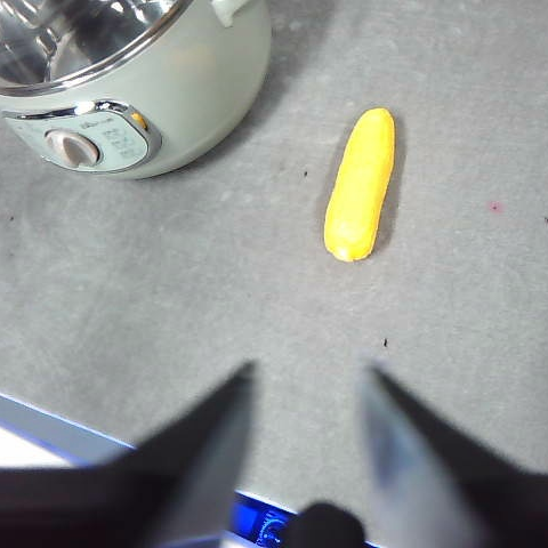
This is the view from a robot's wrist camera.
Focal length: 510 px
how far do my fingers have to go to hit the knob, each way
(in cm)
Left 18.7 cm, then up 1.5 cm, then forward 30.3 cm.
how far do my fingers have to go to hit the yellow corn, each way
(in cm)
Right 3.9 cm, then up 0.4 cm, then forward 29.9 cm.
